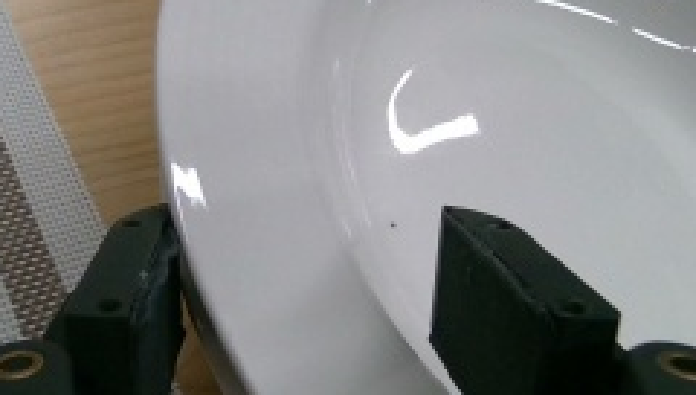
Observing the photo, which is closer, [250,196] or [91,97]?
[250,196]

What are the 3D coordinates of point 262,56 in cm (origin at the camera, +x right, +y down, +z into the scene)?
(-1.5, -2.4, 10.8)

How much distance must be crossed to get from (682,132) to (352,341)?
0.16 meters

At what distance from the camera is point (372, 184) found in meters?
0.14

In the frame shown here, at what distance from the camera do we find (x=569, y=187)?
184 mm

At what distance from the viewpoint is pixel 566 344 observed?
7.0cm

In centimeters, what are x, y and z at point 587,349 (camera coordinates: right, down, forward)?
(2.5, 1.6, 7.0)

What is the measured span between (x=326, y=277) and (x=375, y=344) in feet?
0.04

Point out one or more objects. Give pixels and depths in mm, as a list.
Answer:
- top plate (511, 91): 188 mm

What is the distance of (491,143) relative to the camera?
0.586ft

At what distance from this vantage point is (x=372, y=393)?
0.281 ft

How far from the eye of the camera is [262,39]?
11.1cm

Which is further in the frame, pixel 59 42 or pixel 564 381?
pixel 59 42

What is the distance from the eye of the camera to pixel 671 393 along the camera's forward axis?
6.2 cm

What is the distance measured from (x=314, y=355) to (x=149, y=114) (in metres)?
0.11

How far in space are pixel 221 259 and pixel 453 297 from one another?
1.31 inches

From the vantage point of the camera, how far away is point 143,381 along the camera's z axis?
70 millimetres

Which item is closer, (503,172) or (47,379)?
(47,379)
